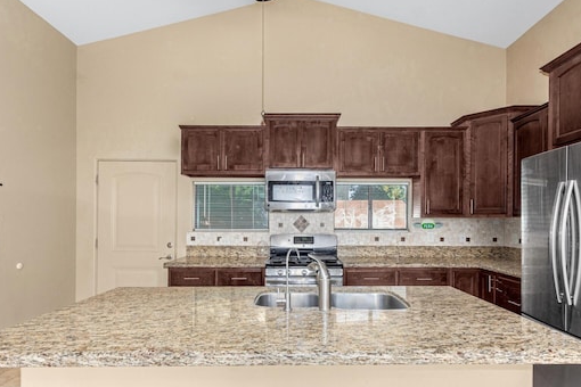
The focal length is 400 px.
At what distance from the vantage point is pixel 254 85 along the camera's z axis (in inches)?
181

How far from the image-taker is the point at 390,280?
389cm

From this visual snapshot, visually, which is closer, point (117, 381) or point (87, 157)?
point (117, 381)

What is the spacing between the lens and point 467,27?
4.35m

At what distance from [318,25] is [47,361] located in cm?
436

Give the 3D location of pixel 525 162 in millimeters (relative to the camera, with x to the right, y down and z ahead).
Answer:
(1627, -214, 2748)

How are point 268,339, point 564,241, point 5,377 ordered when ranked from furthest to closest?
1. point 5,377
2. point 564,241
3. point 268,339

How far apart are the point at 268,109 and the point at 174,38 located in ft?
4.41

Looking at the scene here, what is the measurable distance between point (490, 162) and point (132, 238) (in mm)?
3909

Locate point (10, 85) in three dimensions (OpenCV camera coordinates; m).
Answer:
(-2.44, -0.94, 3.59)

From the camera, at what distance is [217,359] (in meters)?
1.14

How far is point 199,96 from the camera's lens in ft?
15.1

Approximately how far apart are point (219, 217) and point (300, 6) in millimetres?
2589

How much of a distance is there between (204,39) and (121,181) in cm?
187

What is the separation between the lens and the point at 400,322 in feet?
4.78

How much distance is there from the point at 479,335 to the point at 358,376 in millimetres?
440

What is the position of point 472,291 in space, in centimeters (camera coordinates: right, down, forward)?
(177, 96, 382)

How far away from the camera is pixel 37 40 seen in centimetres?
395

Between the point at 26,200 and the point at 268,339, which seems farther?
the point at 26,200

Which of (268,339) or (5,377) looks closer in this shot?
(268,339)

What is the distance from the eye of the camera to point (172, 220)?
4542 mm

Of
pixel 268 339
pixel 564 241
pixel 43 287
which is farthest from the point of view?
pixel 43 287

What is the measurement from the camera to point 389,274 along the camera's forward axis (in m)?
3.90
